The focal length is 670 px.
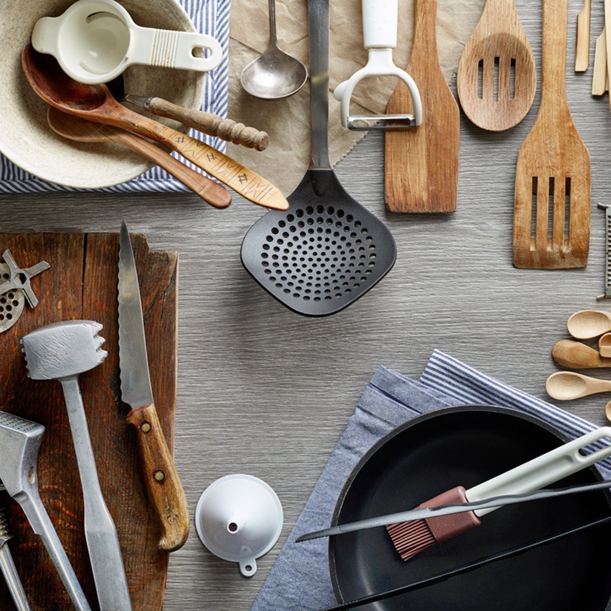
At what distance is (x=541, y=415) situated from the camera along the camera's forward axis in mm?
628

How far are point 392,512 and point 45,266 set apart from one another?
1.30ft

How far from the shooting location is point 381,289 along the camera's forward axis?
661 mm

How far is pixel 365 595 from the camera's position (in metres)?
0.61

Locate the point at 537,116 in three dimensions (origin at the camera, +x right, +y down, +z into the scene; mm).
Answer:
(223, -182, 643)

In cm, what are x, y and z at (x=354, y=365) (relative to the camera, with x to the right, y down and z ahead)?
(5, 6, 66)

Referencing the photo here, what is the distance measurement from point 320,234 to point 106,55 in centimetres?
25

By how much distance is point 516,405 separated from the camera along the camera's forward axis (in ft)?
2.08

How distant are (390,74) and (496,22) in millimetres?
119

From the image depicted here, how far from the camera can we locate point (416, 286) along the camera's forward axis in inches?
25.9

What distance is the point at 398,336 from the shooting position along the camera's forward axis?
0.66 metres

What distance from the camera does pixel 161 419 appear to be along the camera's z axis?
2.02 ft

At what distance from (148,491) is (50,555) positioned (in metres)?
0.09

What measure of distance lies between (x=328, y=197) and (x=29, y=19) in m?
0.30

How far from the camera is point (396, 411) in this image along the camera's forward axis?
0.64 m

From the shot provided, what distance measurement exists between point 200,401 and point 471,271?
11.6 inches

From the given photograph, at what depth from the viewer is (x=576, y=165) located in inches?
25.1

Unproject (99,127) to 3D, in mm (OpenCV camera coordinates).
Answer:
(-175, -152, 569)
